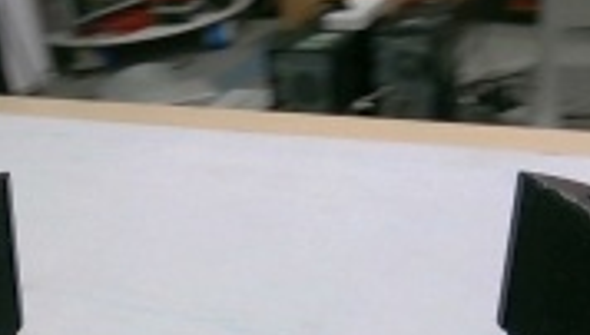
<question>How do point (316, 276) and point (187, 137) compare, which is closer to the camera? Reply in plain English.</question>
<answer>Point (316, 276), by the look of it.</answer>
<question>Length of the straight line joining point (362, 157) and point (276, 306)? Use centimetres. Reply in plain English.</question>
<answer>~16.0 cm</answer>
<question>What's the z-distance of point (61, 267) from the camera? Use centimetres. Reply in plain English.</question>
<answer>Roughly 37.8 cm.</answer>
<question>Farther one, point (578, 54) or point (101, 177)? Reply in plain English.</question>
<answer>Point (578, 54) is more distant.</answer>
